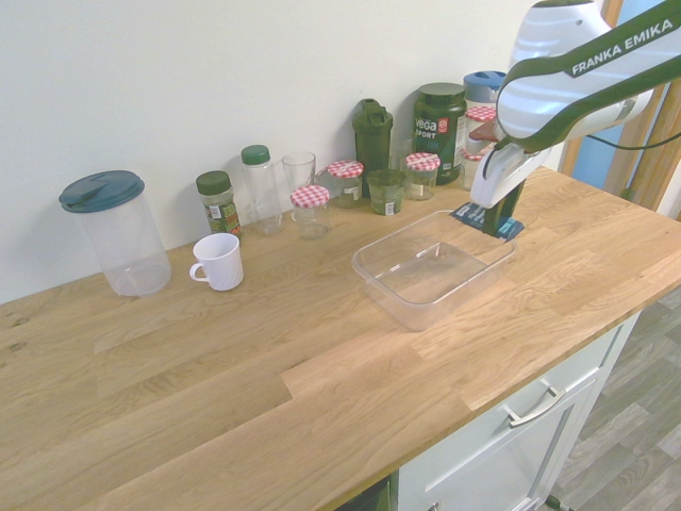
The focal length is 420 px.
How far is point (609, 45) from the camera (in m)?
0.37
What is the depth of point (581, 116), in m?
0.42
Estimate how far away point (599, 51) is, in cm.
37.3
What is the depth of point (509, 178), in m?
0.61
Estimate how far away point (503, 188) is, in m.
0.62
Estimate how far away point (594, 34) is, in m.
0.47
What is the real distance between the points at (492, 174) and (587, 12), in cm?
20.8
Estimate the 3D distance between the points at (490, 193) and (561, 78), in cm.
20.7
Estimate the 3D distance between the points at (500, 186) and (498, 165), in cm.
3.9
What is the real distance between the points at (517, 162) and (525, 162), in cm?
2.5
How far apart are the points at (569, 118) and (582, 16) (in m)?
0.15
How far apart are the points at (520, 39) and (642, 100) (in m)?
0.16
